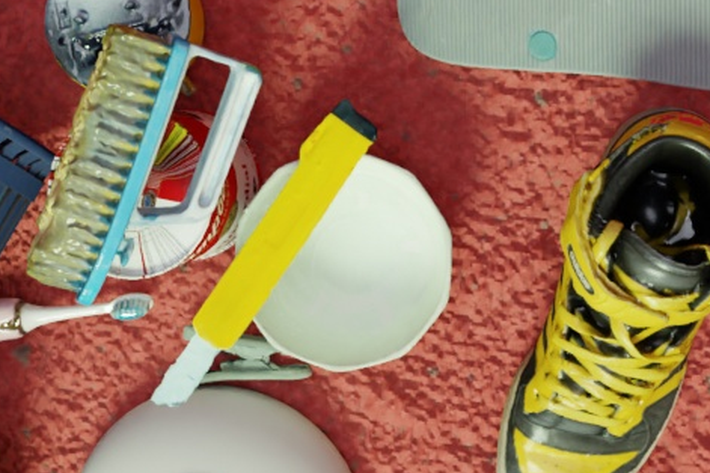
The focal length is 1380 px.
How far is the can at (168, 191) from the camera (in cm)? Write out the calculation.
Opposite edges: (205, 114), (139, 280)
Physical size across the view ≈ 9.6 cm
Size in the image = √((205 − 139)² + (280 − 114)²) = 179 px
Distance from the camera = focal length × physical size / size in the image = 1380 × 9.6 / 179 = 74.0 cm
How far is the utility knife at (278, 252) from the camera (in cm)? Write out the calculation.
Opposite edges: (359, 113), (162, 404)
Physical size across the view ≈ 18.4 cm
Size in the image = √((359 − 162)² + (404 − 113)²) = 351 px
Distance from the camera = focal length × physical size / size in the image = 1380 × 18.4 / 351 = 72.3 cm
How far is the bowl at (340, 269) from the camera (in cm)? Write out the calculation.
Opposite edges: (366, 153), (366, 367)
Physical size across the view ≈ 11.7 cm
Size in the image = 367 − 153 = 214 px
Distance from the camera = focal length × physical size / size in the image = 1380 × 11.7 / 214 = 75.4 cm
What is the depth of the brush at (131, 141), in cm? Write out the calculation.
Opposite edges: (179, 38), (82, 303)
Physical size across the view ≈ 13.4 cm
Size in the image = √((179 − 82)² + (303 − 38)²) = 282 px
Distance from the camera = focal length × physical size / size in the image = 1380 × 13.4 / 282 = 65.6 cm
